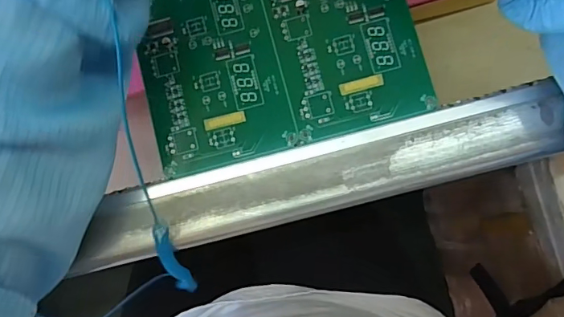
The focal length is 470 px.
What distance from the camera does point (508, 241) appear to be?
2.290 ft

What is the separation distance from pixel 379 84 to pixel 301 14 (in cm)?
7.9

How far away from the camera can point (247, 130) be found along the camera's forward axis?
0.34 metres

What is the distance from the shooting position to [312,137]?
342mm

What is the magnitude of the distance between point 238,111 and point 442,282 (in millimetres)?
874

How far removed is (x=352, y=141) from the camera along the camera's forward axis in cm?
33.4

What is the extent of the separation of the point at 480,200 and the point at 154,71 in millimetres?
616

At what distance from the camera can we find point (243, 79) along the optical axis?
350 millimetres

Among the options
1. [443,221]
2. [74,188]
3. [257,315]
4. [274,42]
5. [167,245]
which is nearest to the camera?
[74,188]

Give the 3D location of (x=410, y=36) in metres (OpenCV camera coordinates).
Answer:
(0.095, -0.091, 0.353)

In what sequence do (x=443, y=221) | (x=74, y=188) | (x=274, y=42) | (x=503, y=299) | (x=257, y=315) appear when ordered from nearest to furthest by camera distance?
1. (x=74, y=188)
2. (x=274, y=42)
3. (x=257, y=315)
4. (x=503, y=299)
5. (x=443, y=221)

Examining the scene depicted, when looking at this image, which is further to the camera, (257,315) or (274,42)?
(257,315)

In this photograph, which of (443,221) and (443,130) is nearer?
(443,130)

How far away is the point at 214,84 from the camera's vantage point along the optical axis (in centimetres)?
35.0

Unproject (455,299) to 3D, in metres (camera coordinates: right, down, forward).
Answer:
(0.371, 0.303, 1.025)

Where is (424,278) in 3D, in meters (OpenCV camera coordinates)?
(0.318, 0.269, 1.072)

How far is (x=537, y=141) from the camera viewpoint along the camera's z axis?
1.089ft

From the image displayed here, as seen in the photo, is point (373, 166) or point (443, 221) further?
point (443, 221)

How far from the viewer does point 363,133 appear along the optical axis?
13.28 inches

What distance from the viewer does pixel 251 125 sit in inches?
13.56

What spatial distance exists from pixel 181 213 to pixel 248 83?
0.353ft

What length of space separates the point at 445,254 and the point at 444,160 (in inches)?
30.03

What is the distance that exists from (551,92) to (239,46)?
0.22 metres
